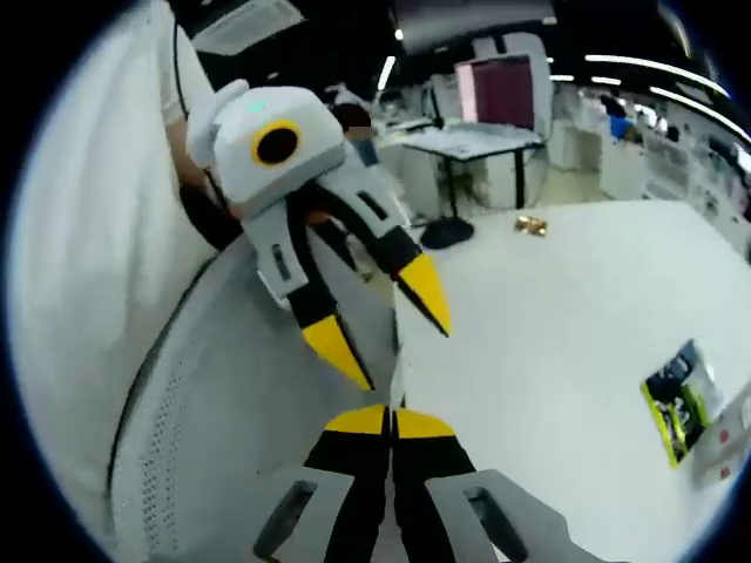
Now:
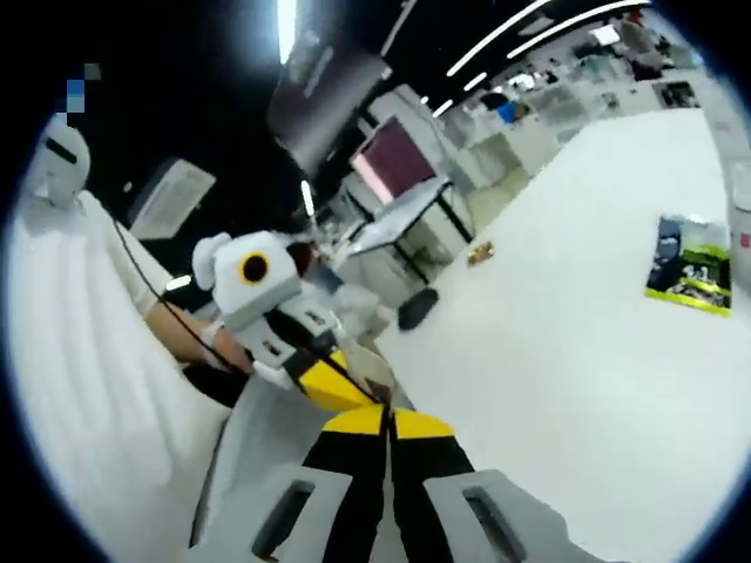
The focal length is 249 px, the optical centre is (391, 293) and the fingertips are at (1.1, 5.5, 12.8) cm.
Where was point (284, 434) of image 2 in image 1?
[260, 305]
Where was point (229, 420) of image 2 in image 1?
[212, 263]
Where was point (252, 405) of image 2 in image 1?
[238, 258]
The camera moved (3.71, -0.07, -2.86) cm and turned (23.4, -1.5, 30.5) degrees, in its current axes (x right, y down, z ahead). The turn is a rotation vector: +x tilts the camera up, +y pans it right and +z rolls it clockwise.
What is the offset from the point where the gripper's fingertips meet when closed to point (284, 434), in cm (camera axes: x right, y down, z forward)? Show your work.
Same point in image 1: (260, 305)
Lens distortion: too large to triangulate
Depth ≈ 19.3 cm
Right of the camera ≈ -10.2 cm
Down from the camera ≈ 13.5 cm
Offset = (right, down, depth) − fingertips = (-10.2, 13.5, 19.3) − (1.1, 5.5, 12.8) = (-11.3, 8.0, 6.5) cm
If I closed now, would that point be between the fingertips? no
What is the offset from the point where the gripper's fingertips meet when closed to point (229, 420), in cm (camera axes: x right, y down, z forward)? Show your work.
Same point in image 1: (212, 263)
Lens distortion: too large to triangulate
Depth ≈ 17.5 cm
Right of the camera ≈ -15.3 cm
Down from the camera ≈ 12.0 cm
Offset = (right, down, depth) − fingertips = (-15.3, 12.0, 17.5) − (1.1, 5.5, 12.8) = (-16.4, 6.5, 4.7) cm
If I closed now, would that point be between the fingertips? no
